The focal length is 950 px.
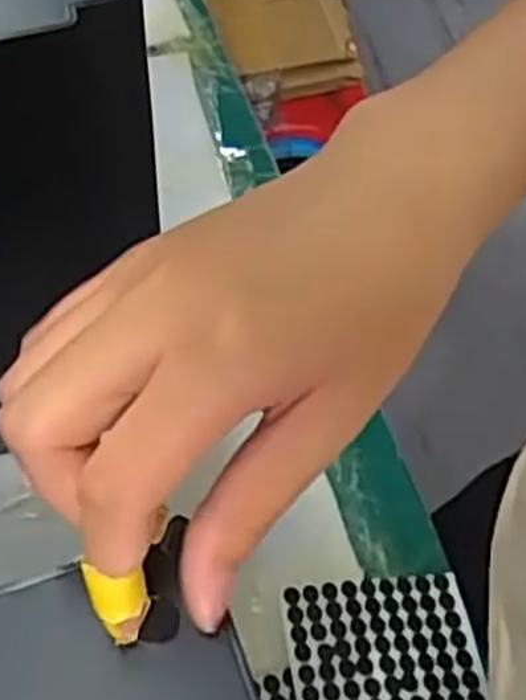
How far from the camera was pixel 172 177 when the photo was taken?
0.76m

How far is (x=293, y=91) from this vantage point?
1.14 metres

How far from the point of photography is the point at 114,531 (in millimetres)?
211

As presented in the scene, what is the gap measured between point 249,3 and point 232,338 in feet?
3.49

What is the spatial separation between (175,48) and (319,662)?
0.53 meters

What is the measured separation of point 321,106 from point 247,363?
3.312ft

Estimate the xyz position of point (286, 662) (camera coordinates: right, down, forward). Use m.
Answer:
(0.011, 0.176, 0.576)

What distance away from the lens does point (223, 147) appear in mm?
778

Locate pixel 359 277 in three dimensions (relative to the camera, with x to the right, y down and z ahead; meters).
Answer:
(0.023, -0.018, 0.238)

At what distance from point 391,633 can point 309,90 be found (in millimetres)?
732

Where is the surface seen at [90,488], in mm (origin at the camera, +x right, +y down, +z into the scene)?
(-38, 30, 207)

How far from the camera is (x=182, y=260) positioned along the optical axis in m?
0.22

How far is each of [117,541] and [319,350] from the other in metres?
0.06

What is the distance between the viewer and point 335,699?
567mm

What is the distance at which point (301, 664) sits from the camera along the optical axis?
0.57m

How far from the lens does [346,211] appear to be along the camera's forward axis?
0.789ft

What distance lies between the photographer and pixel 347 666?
576mm
